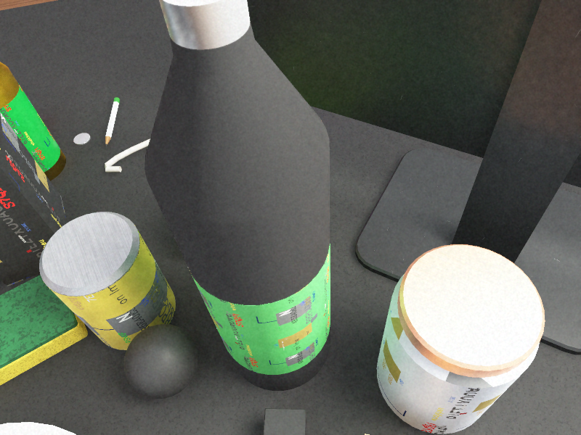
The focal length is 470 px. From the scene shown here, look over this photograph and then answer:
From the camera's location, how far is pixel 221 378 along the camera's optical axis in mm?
391

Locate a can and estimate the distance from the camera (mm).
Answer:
[107,277], 329 mm

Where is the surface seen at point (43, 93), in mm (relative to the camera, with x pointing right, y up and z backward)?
(-340, 171, -646)

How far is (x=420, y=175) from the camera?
49.6 cm

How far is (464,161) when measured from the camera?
50.4 cm

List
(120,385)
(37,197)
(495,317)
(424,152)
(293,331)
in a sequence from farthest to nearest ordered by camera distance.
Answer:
(424,152) > (37,197) > (120,385) > (293,331) > (495,317)

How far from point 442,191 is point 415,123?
11.7 centimetres

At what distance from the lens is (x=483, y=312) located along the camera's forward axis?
0.266m

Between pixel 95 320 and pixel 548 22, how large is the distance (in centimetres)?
35.9

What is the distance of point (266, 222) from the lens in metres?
0.201

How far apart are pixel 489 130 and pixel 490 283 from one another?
139 millimetres

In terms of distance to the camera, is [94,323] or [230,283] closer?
[230,283]

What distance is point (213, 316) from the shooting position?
11.82 inches

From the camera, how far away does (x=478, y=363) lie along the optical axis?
0.249 metres

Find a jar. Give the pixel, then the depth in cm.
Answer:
[457,336], 25.8 cm

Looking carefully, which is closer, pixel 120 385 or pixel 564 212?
pixel 120 385

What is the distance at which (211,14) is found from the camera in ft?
0.506

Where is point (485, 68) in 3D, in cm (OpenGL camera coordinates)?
(13.5, 10.3, -32.4)

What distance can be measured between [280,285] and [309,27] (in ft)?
0.738
